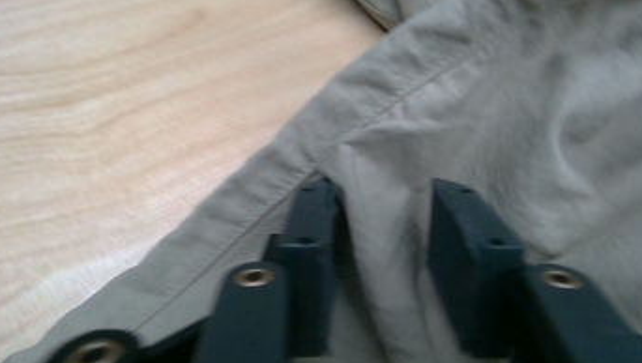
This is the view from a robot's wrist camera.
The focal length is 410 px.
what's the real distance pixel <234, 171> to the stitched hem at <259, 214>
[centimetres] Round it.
About 2 cm
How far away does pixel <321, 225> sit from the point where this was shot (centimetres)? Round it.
About 8 cm
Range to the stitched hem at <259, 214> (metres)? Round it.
About 0.10 m
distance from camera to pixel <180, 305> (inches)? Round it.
About 4 in
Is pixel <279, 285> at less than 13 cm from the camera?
Yes
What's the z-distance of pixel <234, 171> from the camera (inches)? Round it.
About 4 in
